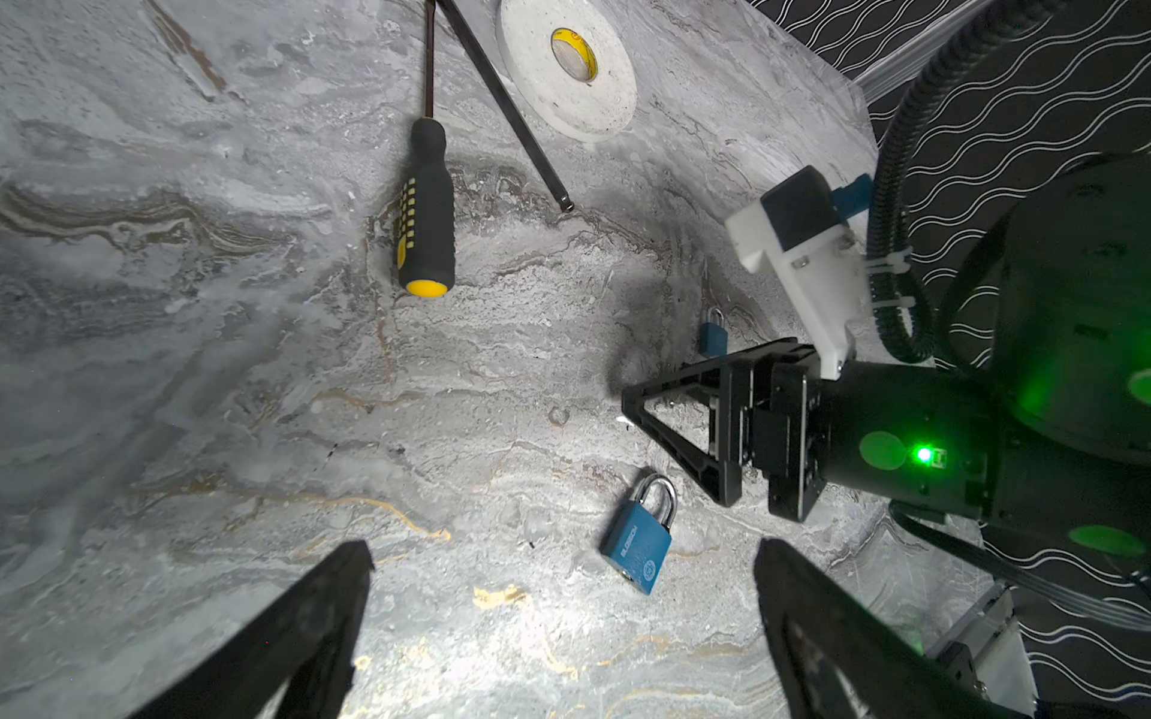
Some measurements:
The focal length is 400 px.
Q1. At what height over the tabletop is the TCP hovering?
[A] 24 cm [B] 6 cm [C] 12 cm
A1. C

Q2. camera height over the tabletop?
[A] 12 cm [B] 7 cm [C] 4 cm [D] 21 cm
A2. D

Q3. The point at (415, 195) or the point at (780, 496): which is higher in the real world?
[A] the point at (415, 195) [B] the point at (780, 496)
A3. B

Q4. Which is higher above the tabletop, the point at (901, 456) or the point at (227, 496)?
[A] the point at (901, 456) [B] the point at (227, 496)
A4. A

